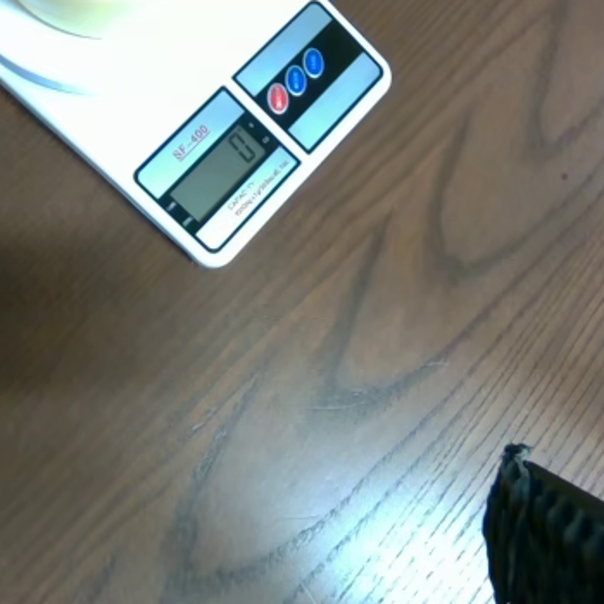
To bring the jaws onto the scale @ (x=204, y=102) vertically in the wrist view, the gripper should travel 4 cm up.
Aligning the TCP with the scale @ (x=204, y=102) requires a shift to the left.
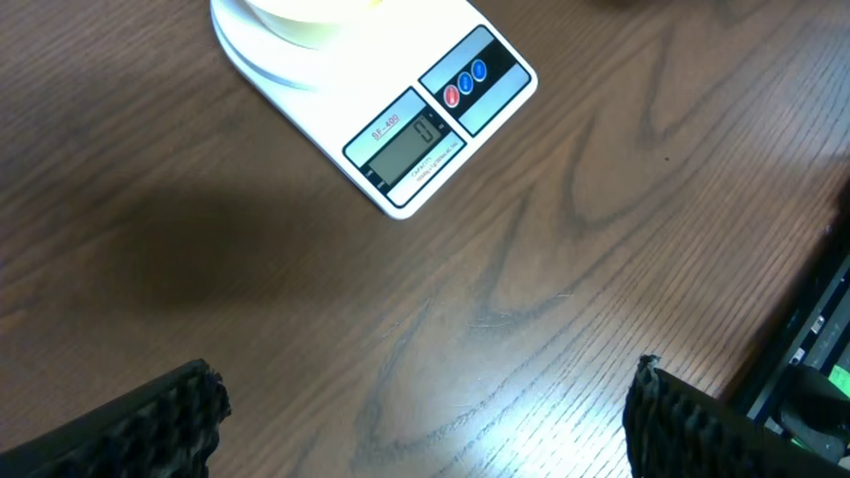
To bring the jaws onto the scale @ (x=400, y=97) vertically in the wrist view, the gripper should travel 3 cm up.
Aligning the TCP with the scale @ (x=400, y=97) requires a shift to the left.
